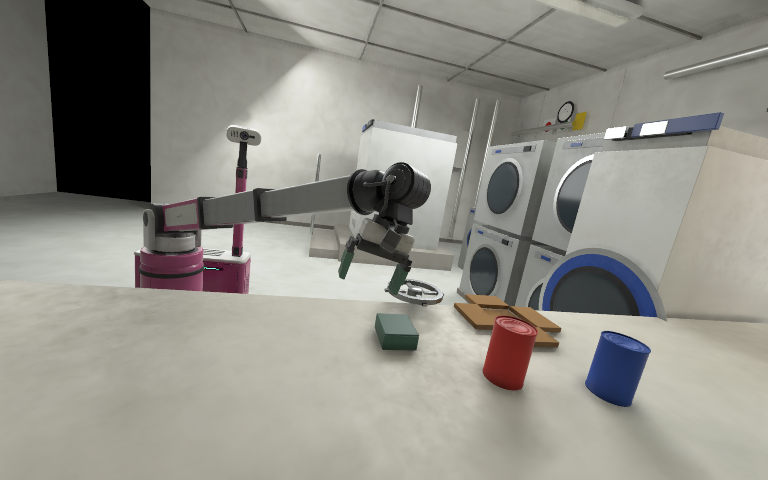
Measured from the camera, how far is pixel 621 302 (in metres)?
1.300

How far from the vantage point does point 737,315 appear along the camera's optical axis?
1318 millimetres

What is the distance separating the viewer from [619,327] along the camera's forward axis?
1.009 meters

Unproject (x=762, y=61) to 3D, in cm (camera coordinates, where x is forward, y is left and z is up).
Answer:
(294.6, -369.1, 174.1)

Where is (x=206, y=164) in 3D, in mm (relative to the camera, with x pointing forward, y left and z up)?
(5569, 3272, 1392)

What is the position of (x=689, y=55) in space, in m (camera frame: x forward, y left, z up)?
(3.552, -3.591, 2.169)

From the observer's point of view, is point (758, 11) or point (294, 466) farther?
point (758, 11)

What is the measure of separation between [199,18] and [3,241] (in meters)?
4.260

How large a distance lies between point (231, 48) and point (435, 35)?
3.519 meters

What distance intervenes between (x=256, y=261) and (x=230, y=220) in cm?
301.7

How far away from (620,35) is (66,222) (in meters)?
7.468

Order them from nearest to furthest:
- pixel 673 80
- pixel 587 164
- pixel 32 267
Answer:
pixel 587 164, pixel 32 267, pixel 673 80

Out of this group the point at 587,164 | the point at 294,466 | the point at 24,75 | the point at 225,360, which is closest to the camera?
the point at 294,466

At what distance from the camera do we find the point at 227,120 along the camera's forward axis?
5.477 metres

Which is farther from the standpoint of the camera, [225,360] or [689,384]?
[689,384]

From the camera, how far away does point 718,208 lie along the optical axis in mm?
1154

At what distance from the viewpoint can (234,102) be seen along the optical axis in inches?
213.96

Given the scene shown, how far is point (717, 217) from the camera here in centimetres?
116.3

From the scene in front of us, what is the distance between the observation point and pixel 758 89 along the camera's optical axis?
9.689ft

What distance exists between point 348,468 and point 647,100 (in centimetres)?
543.8

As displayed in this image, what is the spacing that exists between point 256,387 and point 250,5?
18.161 ft

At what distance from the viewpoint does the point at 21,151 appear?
5.082 m

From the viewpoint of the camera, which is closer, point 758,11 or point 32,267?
point 32,267
